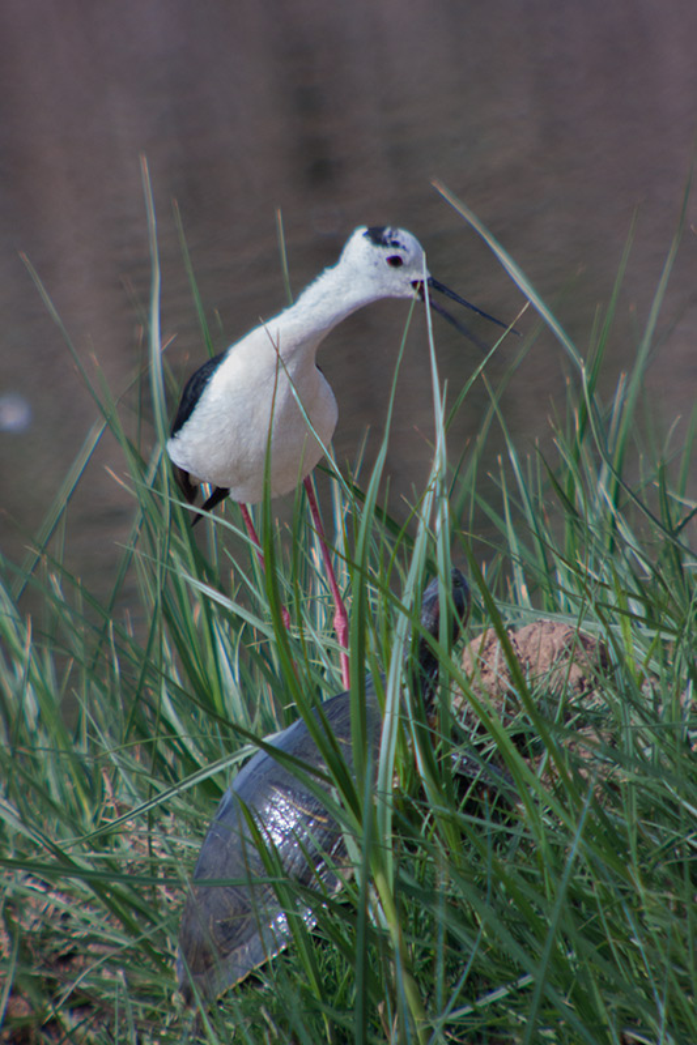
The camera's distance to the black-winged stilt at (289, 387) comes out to 77.7cm.
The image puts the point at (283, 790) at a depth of 66.7cm.
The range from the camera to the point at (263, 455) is 78.8cm.
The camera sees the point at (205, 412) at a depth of 79.9cm.
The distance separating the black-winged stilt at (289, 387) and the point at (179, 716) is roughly 22.7cm.
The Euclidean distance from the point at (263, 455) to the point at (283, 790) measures 22.2cm.
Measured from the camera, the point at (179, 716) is 82.0cm away.
